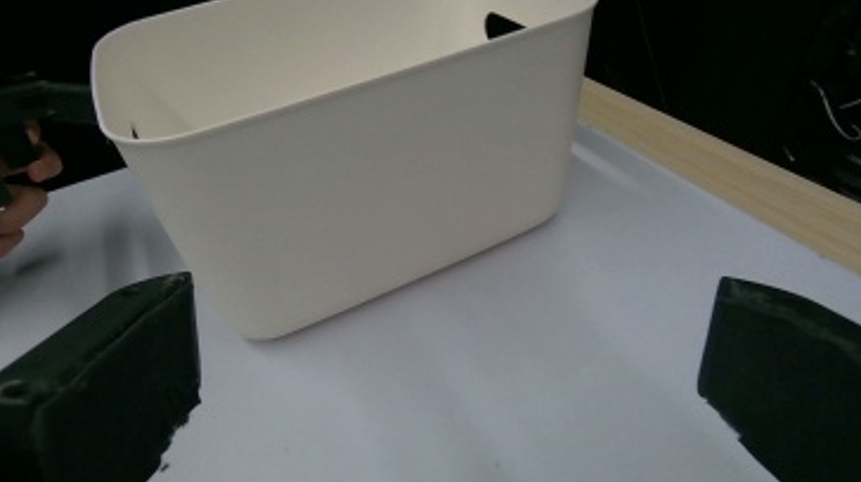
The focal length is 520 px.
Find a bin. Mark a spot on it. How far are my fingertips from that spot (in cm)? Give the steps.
Where the fingertips would meet: pixel (436, 289), depth: about 11.2 cm
Bin: pixel (337, 109), depth: about 22.5 cm
Ahead = object depth - fingertip depth = 22.5 - 11.2 = 11.3 cm
Right of the fingertips: about -3.5 cm
Down from the fingertips: about -7.1 cm
Total distance = sqrt(ahead^2 + right^2 + down^2) = sqrt(11.3^2 + (-3.5)^2 + (-7.1)^2) = 13.8 cm
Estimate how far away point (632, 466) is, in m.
0.23
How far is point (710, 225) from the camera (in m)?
0.34
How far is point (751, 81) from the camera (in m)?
1.13
